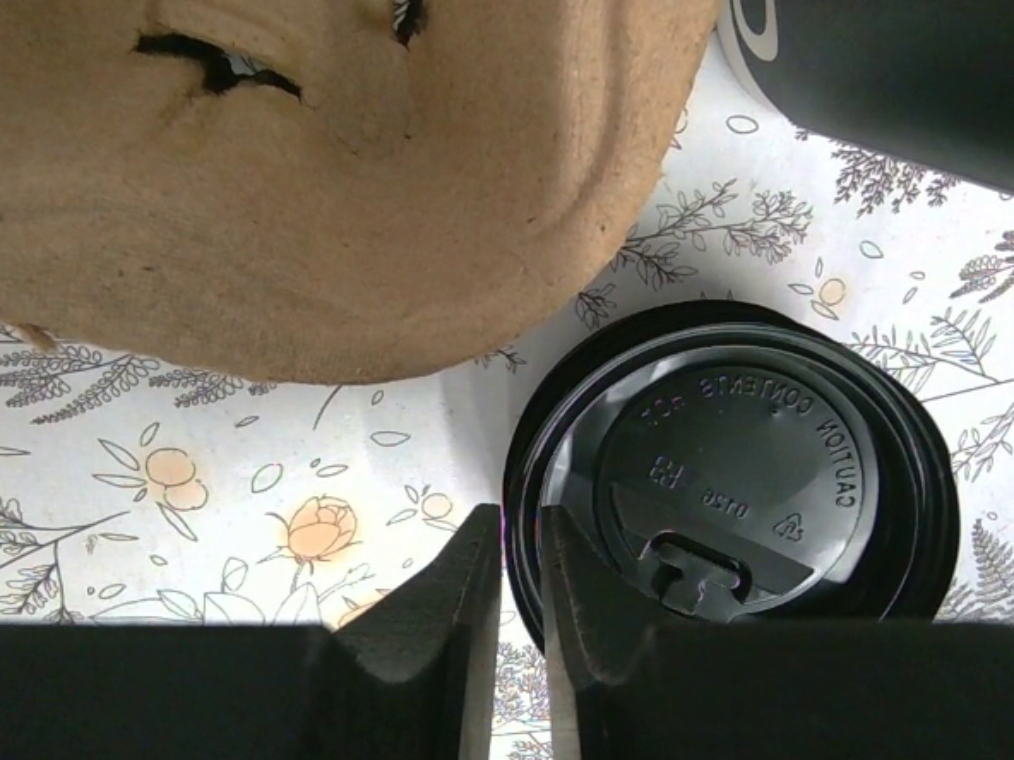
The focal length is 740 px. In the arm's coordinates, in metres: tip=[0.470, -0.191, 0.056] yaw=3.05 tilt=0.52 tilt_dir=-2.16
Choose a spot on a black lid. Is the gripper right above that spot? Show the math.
Black lid: pixel (735, 454)
Spot straight below the gripper: (516, 496)
Gap right in the picture: about 0.045 m
Gap up in the picture: about 0.009 m
Picture right, in the arm's axes = (cos(yaw), sin(yaw)) = (cos(3.05), sin(3.05)) = (-0.996, 0.091)
Picture up, in the arm's axes = (-sin(yaw), cos(yaw)) = (-0.091, -0.996)
Move = gap right * picture right + gap up * picture up = 0.045 * (-0.996, 0.091) + 0.009 * (-0.091, -0.996) = (-0.046, -0.005) m
New position = tip + move = (0.470, -0.191) + (-0.046, -0.005) = (0.424, -0.196) m
Length of the move = sqrt((-0.046)^2 + (-0.005)^2) = 0.046 m
Lined up (within 0.02 m)? 0.046 >= 0.02, so no
